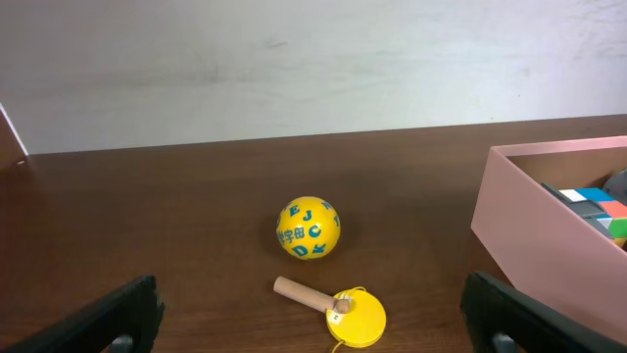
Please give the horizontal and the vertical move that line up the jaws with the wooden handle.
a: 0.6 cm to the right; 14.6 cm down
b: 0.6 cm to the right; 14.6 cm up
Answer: a
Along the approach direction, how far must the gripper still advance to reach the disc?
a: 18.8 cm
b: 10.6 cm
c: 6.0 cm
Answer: b
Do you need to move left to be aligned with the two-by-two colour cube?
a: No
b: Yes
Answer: a
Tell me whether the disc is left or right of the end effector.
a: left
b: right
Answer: b
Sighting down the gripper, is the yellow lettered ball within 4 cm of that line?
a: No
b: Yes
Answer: a
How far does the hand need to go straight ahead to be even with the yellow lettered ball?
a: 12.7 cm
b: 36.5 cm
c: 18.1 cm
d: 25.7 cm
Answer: c
